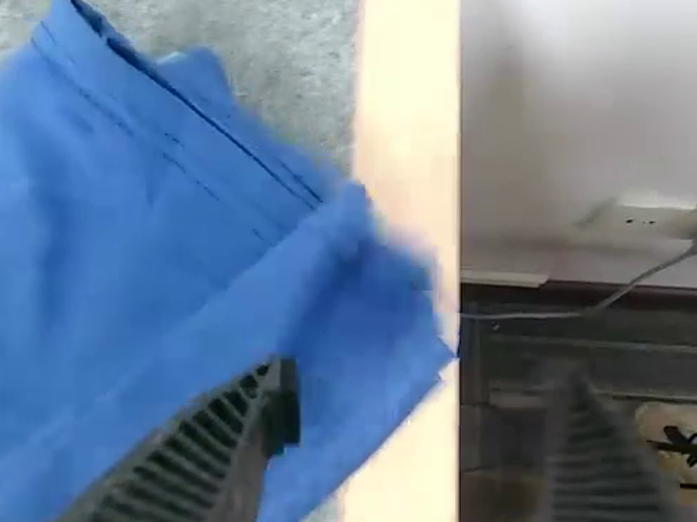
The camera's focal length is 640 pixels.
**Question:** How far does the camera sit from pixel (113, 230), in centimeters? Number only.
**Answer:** 22.7

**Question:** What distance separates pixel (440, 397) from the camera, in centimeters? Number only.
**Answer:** 20.9

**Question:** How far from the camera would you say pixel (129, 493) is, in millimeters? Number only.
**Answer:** 89

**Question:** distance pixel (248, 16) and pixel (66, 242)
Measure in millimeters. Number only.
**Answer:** 108

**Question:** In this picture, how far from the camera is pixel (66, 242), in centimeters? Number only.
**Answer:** 22.6

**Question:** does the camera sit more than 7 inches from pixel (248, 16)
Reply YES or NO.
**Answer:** YES

